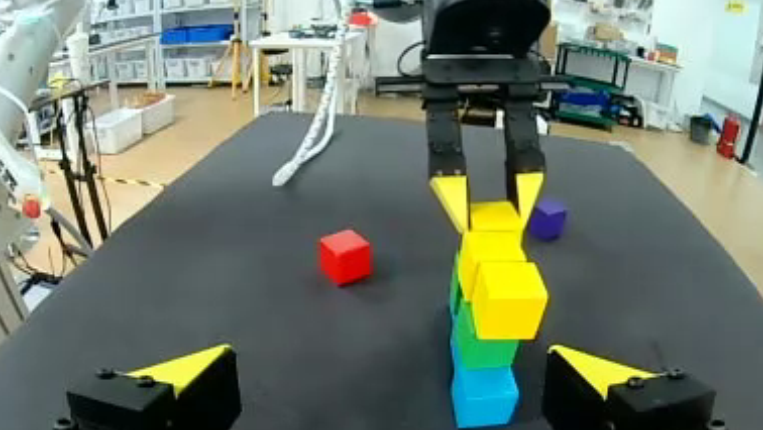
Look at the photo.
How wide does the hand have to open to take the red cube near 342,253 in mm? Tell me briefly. Around 40 mm, I'd say.
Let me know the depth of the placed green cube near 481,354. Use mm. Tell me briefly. That's 216 mm.
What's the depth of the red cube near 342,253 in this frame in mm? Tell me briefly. About 320 mm.
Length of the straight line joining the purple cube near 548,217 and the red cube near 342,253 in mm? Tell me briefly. roughly 206 mm
